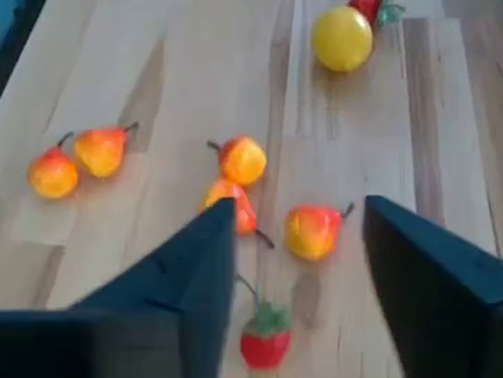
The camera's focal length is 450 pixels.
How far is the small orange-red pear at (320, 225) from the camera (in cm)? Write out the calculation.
Actual span ≈ 2.9 cm
Endpoints: (319, 206), (322, 259)
Apparent span = sqrt((322 - 319)^2 + (259 - 206)^2) = 53 px
Depth = focal length * actual span / apparent span = 450 * 2.9 / 53 = 24.6 cm
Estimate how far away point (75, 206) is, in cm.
30.2
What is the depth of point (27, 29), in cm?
39.2
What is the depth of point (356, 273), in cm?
26.3
